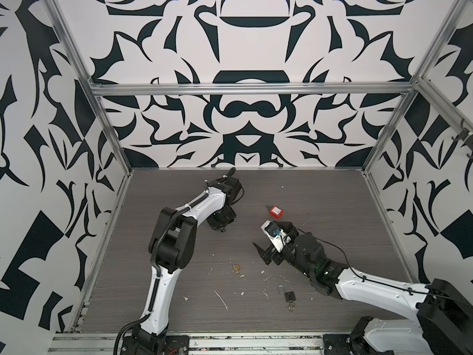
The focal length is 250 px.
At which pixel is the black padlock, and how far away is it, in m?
(290, 297), 0.851 m
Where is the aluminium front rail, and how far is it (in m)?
(203, 348), 0.763 m
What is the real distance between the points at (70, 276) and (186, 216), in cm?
60.8
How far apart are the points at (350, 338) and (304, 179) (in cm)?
72.7
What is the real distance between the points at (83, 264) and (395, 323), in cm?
99.6
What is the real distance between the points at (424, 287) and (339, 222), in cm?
61.1
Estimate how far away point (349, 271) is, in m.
0.60
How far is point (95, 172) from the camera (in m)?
1.02
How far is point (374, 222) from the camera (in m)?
1.07
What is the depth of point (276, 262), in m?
0.75
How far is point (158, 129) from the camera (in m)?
1.12
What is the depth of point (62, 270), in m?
0.91
